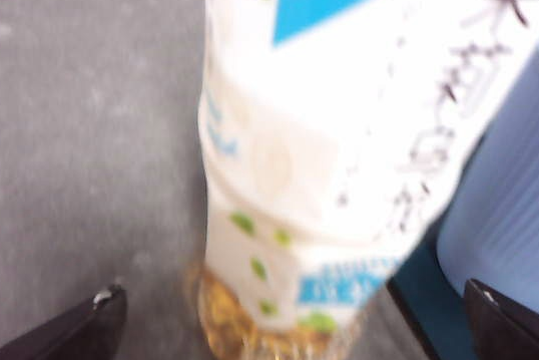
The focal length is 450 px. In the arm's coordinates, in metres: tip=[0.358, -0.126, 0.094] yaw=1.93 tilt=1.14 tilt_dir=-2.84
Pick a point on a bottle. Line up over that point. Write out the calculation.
Bottle: at (310, 155)
Spot straight below the gripper: (297, 306)
Gap right in the picture ≈ -0.006 m, after correcting for the viewing angle (in raw pixels, the point is right of the landing spot)
Gap up in the picture ≈ -0.006 m, after correcting for the viewing angle (in raw pixels, the point is above the landing spot)
Picture right, in the arm's axes = (cos(yaw), sin(yaw)) = (cos(1.93), sin(1.93)) = (-0.352, 0.936)
Picture up, in the arm's axes = (-sin(yaw), cos(yaw)) = (-0.936, -0.352)
Move = gap right · picture right + gap up · picture up = -0.006 · (-0.352, 0.936) + (-0.006) · (-0.936, -0.352) = (0.008, -0.004) m
Target = tip + move = (0.358, -0.126) + (0.008, -0.004) = (0.366, -0.130) m
Distance to move = √(0.008² + (-0.004)²) = 0.009 m
Lined up before moving (within 0.02 m)? 0.009 < 0.02, so yes
